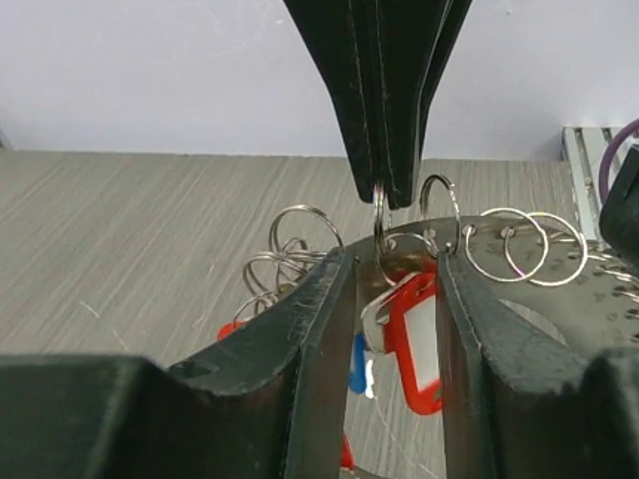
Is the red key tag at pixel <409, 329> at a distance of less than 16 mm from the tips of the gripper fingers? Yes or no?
no

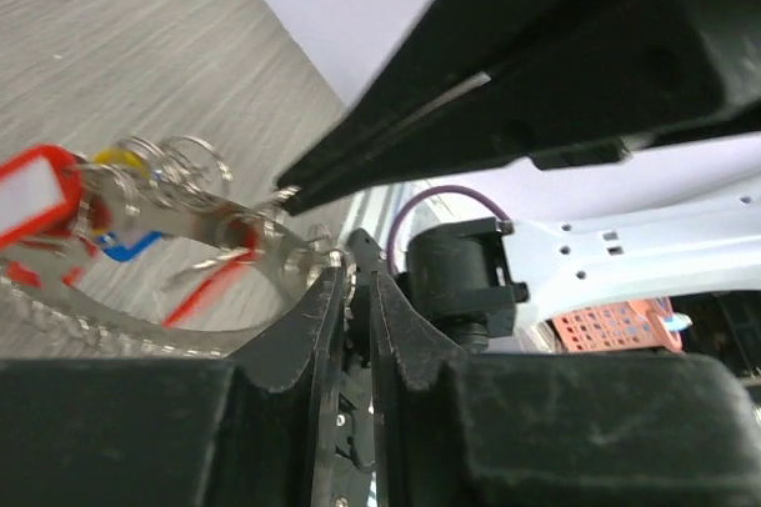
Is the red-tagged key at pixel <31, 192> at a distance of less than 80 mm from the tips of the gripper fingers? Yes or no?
no

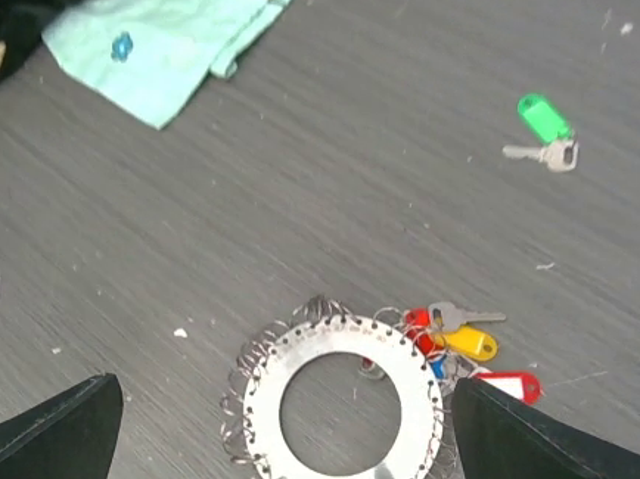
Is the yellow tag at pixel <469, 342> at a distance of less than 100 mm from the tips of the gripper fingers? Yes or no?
no

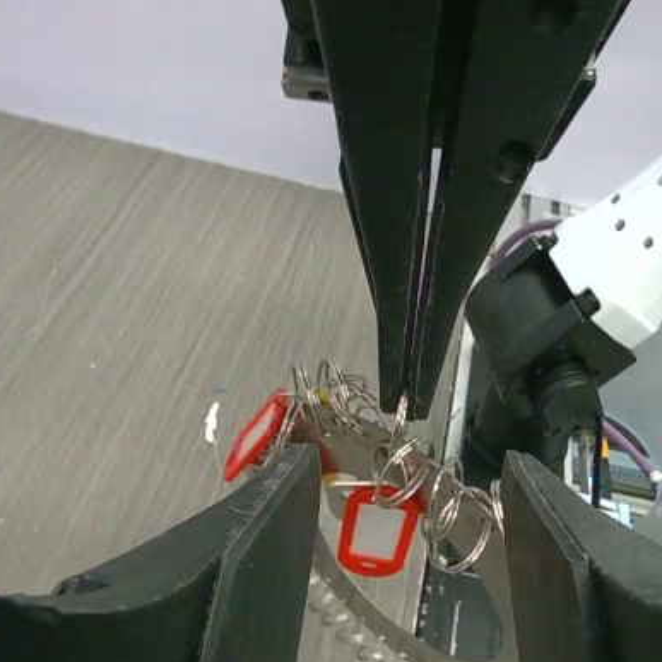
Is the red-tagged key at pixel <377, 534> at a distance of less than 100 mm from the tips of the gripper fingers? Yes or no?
yes

